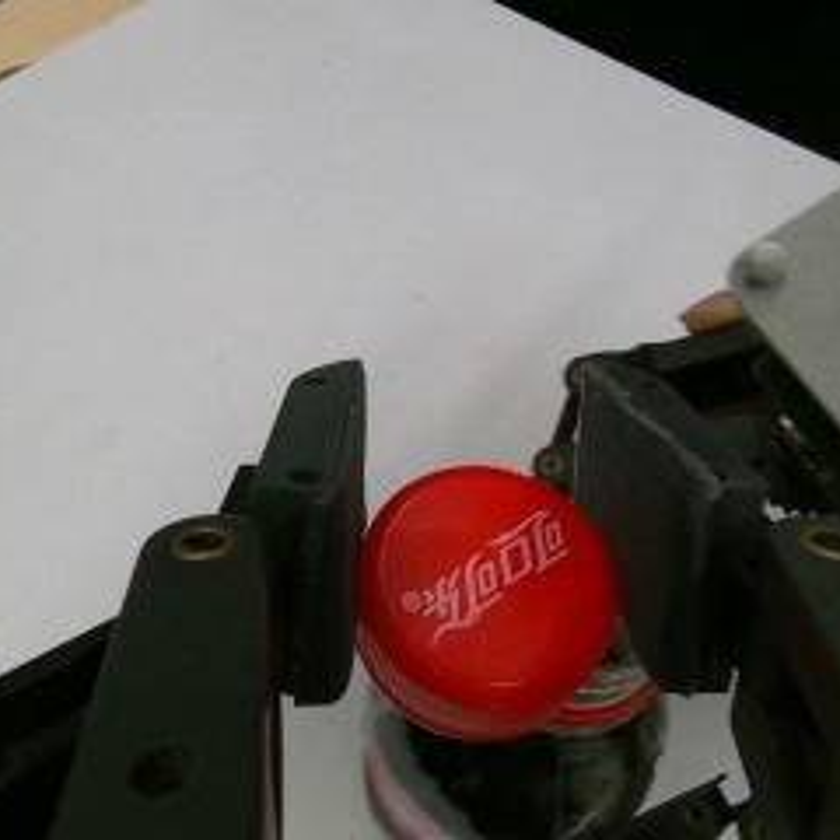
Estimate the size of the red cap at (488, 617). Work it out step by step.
Real size ≈ 3.2 cm
Edge pixels: (488, 467), (488, 740)
Size in the image = 740 - 467 = 273 px
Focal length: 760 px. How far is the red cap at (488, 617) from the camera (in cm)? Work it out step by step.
Distance from the camera = focal length * real size / size in the image = 760 * 3.2 / 273 = 8.9 cm
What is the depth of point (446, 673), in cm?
8.4
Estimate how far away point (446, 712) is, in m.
0.086
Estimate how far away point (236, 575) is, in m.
0.069
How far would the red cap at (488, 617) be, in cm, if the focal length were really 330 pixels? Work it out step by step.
Distance from the camera = focal length * real size / size in the image = 330 * 3.2 / 273 = 3.9 cm
